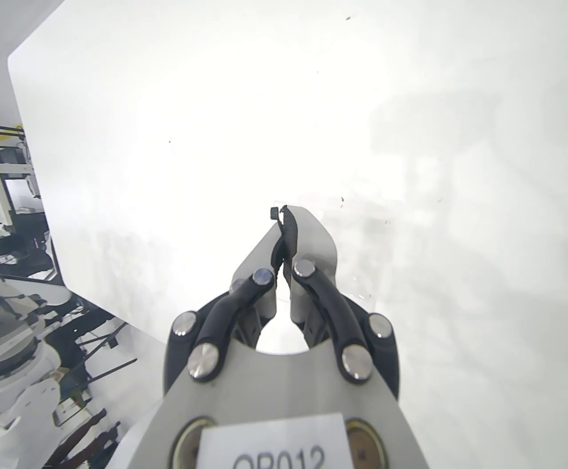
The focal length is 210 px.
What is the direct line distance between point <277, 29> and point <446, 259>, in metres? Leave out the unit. 0.239
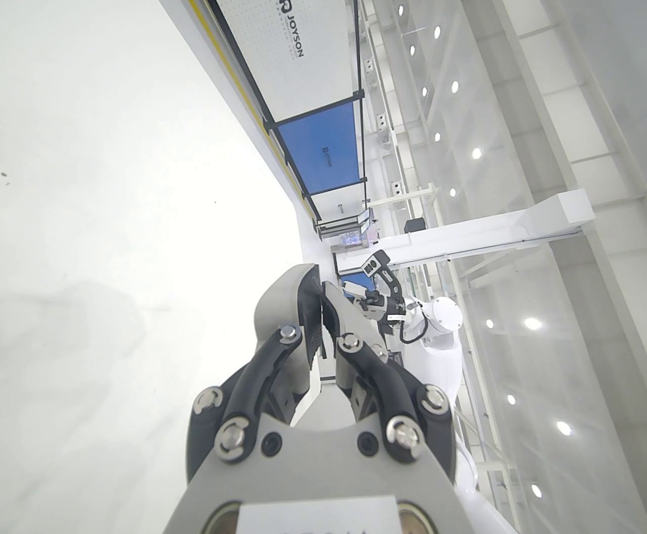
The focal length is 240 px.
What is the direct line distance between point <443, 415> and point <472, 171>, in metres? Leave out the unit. 5.347
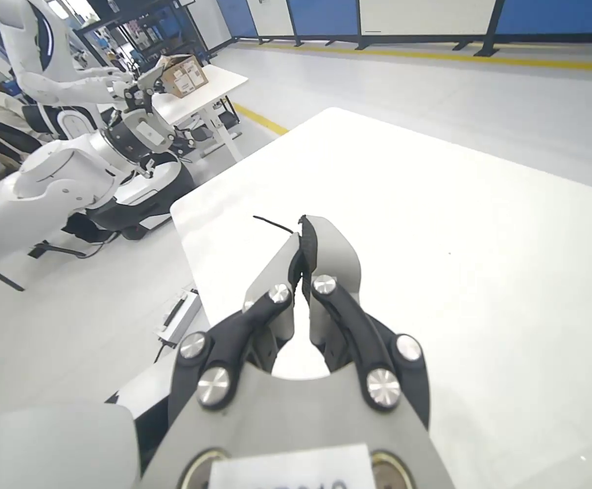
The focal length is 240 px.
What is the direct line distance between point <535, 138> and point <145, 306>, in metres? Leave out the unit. 2.391
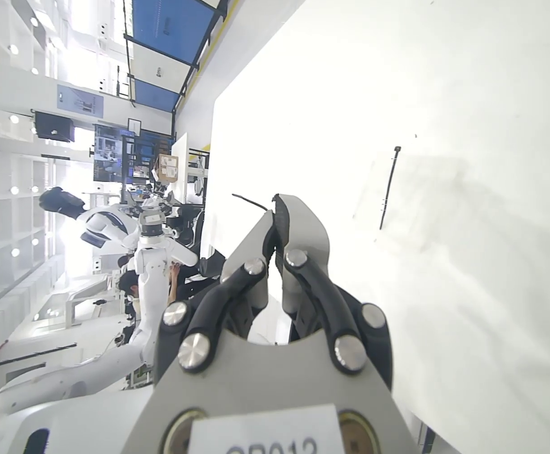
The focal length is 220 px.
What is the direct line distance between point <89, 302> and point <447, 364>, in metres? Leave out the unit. 6.581
